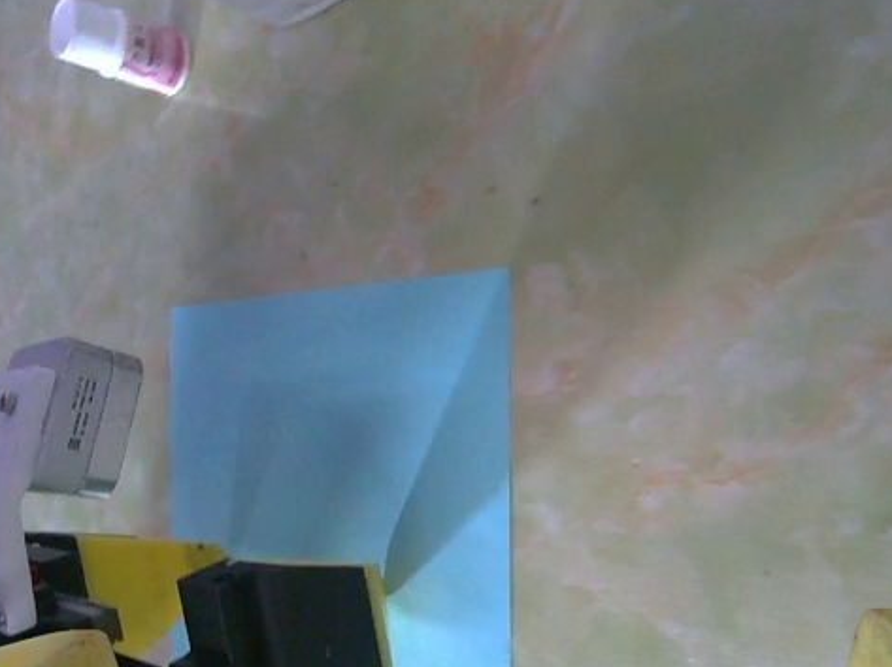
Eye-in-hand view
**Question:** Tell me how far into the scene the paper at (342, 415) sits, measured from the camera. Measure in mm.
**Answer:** about 267 millimetres

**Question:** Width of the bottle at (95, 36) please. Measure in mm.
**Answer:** about 27 millimetres

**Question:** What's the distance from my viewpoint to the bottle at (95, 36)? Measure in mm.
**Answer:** about 302 millimetres

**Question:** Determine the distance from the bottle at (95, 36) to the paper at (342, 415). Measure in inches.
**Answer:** about 7.6 inches

